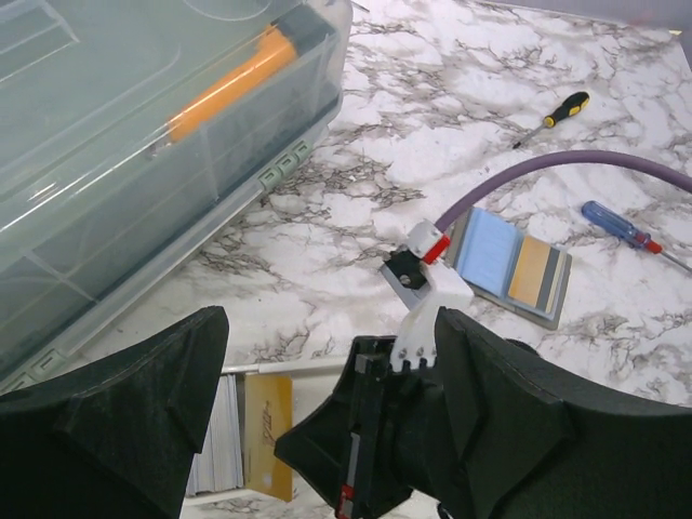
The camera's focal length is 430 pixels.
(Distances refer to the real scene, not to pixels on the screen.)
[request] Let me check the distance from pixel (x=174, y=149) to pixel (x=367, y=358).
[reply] Best guess: 16.6 centimeters.
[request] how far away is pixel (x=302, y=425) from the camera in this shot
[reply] The camera is 28.5 centimeters from pixel (x=302, y=425).
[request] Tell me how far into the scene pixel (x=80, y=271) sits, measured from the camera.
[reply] About 25.7 centimeters.
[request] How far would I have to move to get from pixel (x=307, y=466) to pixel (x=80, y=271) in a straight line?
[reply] I get 18.9 centimeters.
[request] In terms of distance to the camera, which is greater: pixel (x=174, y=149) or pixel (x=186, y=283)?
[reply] My answer is pixel (x=186, y=283).
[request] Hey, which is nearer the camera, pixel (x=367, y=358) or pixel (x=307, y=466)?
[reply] Closer: pixel (x=367, y=358)
